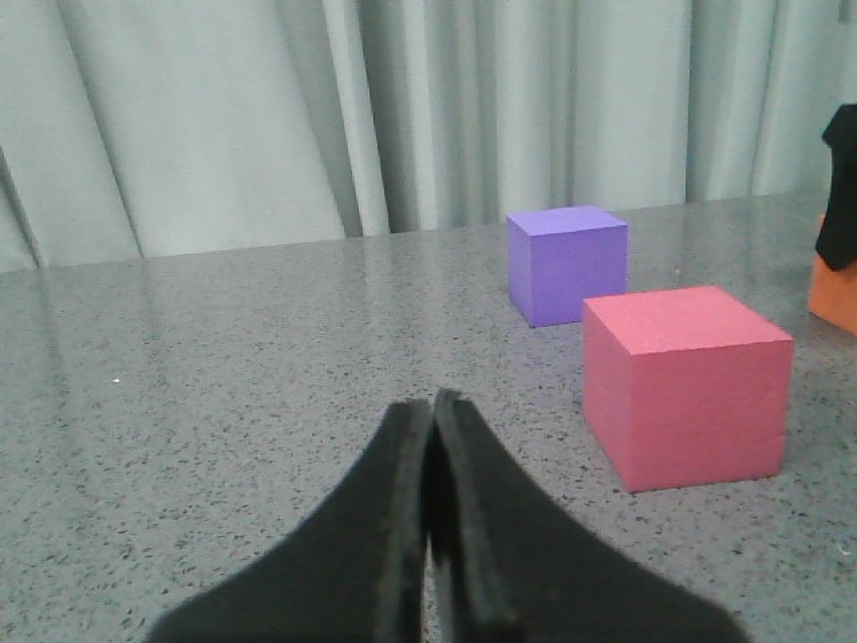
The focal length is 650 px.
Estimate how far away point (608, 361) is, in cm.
26.2
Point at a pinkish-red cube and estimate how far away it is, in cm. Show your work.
Location: (688, 371)
Endpoints: (584, 397), (789, 377)
Size in pixels = sqrt((789 - 584)^2 + (397 - 377)^2) = 206 px
Real size ≈ 8.3 cm
Distance from the camera = focal length * real size / size in pixels = 650 * 8.3 / 206 = 26.2 cm
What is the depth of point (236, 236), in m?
0.643
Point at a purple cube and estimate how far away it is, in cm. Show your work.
Location: (567, 251)
Endpoints: (509, 269), (627, 262)
Size in pixels = sqrt((627 - 509)^2 + (269 - 262)^2) = 118 px
Real size ≈ 7.6 cm
Distance from the camera = focal length * real size / size in pixels = 650 * 7.6 / 118 = 41.9 cm
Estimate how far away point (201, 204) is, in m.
0.631
